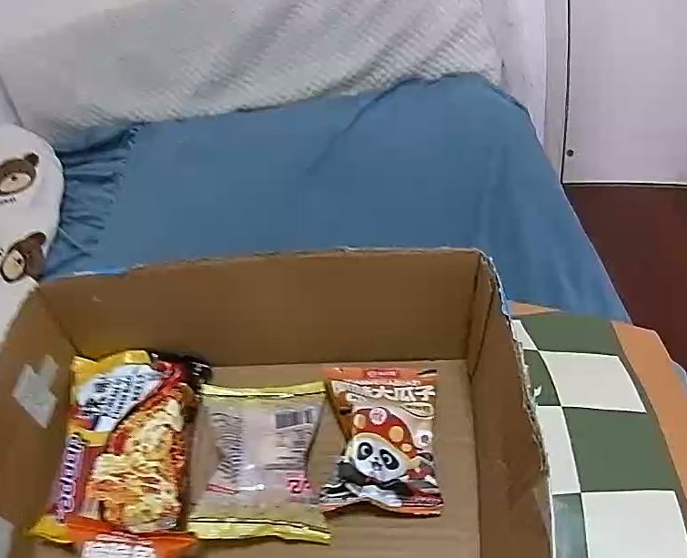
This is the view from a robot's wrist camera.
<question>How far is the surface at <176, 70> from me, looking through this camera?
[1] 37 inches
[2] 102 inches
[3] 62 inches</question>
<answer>3</answer>
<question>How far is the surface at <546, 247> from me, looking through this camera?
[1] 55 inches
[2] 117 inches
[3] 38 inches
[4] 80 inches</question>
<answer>3</answer>
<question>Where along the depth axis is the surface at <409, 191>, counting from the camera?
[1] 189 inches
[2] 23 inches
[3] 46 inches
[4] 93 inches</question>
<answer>3</answer>
